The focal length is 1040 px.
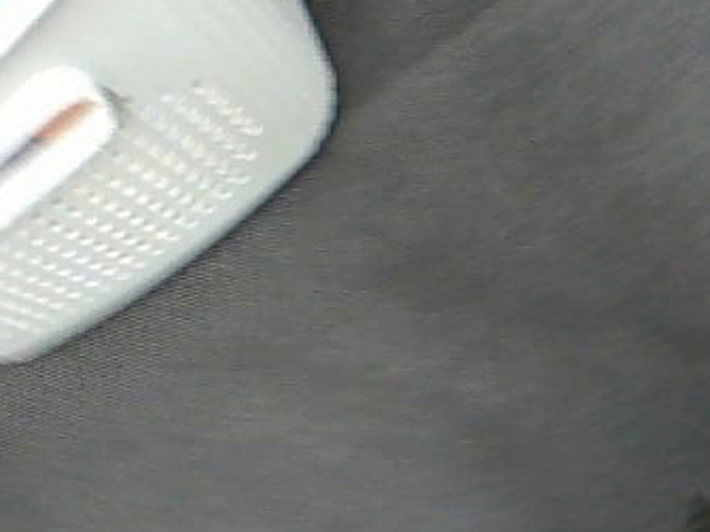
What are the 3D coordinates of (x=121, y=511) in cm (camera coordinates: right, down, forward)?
(-10.7, 11.3, 47.2)

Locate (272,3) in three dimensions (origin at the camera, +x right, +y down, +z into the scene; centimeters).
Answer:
(-3.3, -10.3, 41.2)

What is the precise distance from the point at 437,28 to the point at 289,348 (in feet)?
0.512

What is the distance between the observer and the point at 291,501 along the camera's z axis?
1.450ft

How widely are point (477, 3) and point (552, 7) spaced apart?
0.108 ft

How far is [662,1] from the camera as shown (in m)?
0.437

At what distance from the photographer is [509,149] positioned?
0.444 meters

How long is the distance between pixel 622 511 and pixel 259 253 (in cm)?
19.0

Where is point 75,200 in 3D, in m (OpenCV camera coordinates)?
(-0.107, -0.025, 0.393)

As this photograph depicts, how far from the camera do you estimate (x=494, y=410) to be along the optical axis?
41.9cm

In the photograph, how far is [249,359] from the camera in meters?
0.466

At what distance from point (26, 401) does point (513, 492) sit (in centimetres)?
24.6

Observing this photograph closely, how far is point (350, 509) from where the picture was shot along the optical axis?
1.413 ft

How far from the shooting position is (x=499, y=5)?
0.464 m

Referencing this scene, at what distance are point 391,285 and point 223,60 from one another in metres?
0.124

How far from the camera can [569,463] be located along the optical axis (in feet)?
1.323

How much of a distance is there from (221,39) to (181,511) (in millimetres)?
212

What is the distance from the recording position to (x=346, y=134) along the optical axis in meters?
0.476
